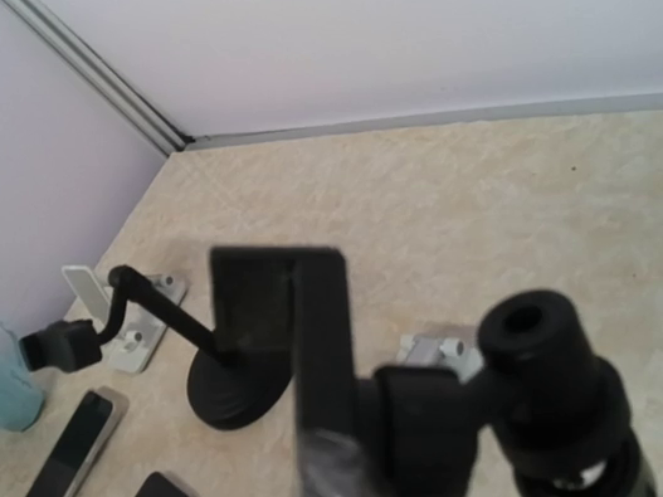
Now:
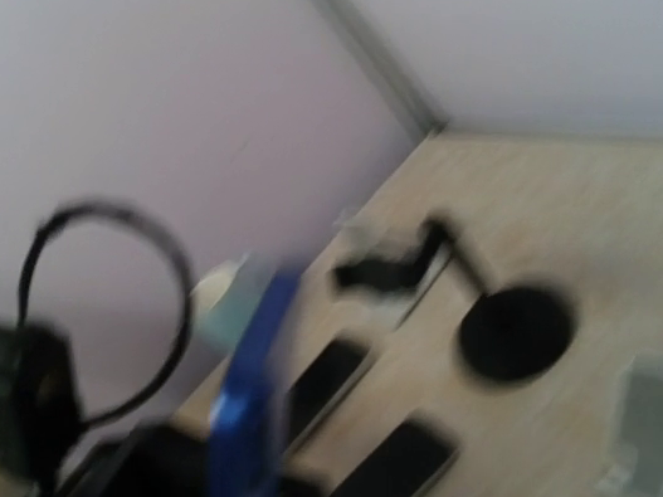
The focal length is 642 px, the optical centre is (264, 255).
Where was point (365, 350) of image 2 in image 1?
[113, 399]
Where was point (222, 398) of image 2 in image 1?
moved
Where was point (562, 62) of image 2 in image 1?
[278, 59]
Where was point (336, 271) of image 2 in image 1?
[19, 344]
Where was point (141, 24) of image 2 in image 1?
out of view
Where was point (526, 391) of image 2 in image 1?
[258, 427]
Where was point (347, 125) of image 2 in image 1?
[89, 154]
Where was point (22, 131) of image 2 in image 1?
out of view
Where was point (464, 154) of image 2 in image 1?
[205, 166]
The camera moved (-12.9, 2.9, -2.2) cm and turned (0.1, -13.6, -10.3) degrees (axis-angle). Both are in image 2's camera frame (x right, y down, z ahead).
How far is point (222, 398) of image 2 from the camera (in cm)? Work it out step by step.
In image 1: it moved, so can't triangulate
Depth ≈ 13.7 cm
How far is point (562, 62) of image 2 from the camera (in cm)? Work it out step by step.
In image 1: (278, 59)
Lens distortion: too large to triangulate
Depth ≈ 67.4 cm
